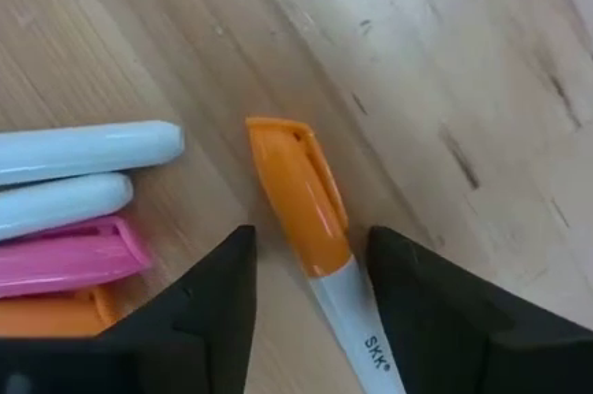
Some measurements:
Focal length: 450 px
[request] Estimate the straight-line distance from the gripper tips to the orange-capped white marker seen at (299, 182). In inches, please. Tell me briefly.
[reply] The distance from the fingertips to the orange-capped white marker seen at (299, 182) is 0.9 in.
